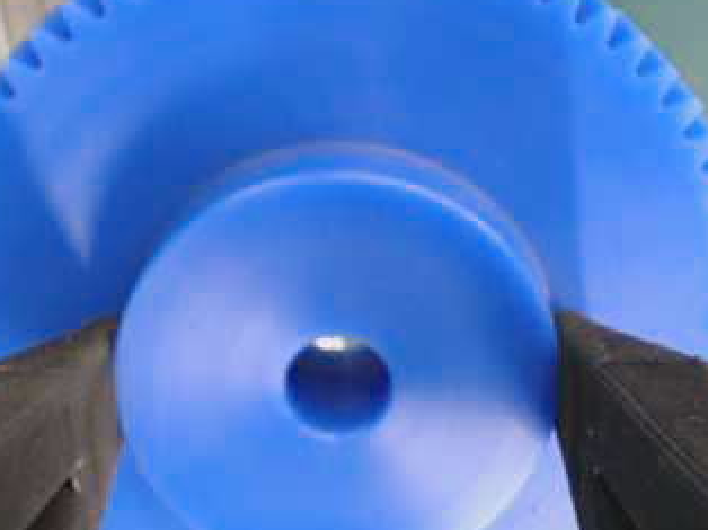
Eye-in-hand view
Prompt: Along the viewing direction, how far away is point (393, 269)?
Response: about 14.7 cm

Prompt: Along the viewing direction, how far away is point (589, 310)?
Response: about 16.6 cm

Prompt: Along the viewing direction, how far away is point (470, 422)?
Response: about 15.3 cm

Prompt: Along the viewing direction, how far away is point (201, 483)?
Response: about 15.7 cm

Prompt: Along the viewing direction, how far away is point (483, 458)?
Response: about 15.5 cm

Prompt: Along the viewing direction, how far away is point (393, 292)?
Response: about 14.8 cm

